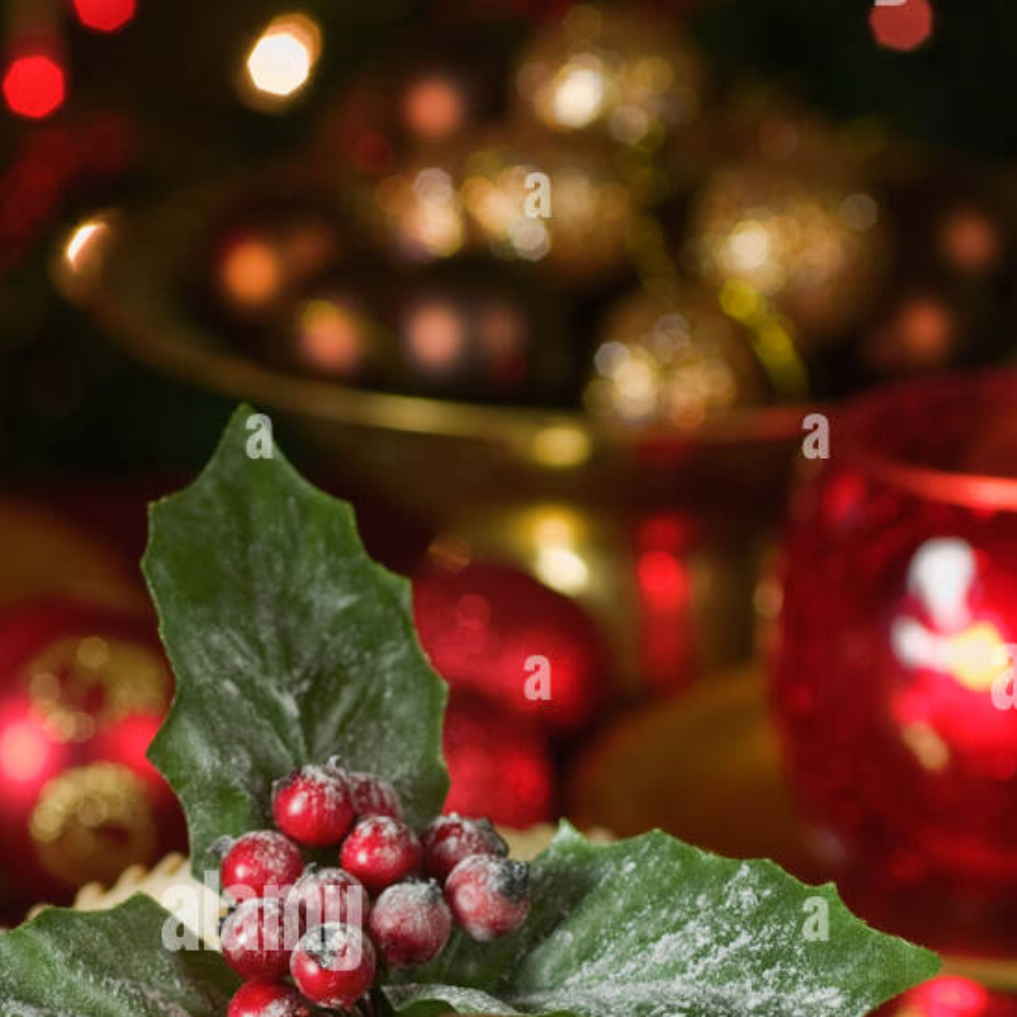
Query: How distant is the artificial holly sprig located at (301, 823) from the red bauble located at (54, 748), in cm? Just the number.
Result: 15.7
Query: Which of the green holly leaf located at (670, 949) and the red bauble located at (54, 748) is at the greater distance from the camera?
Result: red bauble
